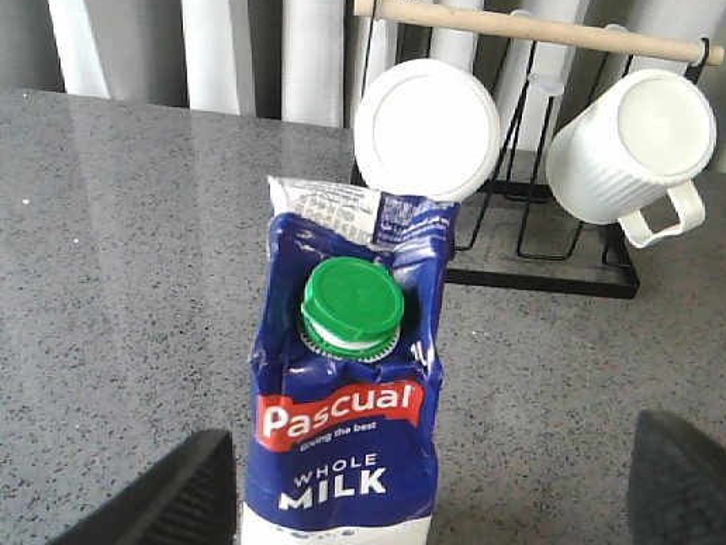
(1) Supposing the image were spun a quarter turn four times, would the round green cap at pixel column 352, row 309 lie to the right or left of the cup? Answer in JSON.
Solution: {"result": "left"}
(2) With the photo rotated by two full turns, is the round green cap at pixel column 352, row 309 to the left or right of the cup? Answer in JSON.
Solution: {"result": "left"}
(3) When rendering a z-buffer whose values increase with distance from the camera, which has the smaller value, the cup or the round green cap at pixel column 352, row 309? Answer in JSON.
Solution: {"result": "the round green cap"}
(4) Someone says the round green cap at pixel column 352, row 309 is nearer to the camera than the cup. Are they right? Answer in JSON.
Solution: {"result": "yes"}
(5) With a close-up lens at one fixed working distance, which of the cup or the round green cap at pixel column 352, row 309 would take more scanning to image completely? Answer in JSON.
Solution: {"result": "the cup"}
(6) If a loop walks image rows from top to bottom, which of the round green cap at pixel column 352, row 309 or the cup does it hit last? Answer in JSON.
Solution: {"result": "the round green cap"}
